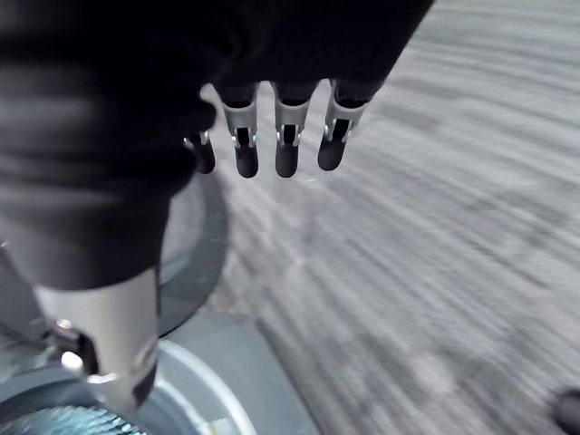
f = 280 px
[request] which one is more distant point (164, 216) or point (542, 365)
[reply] point (542, 365)
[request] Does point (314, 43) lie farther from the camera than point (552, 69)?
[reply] no
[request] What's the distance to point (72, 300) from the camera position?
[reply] 6.7cm
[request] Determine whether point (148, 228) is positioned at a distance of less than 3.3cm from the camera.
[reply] no
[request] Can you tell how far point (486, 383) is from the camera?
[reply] 19.6cm
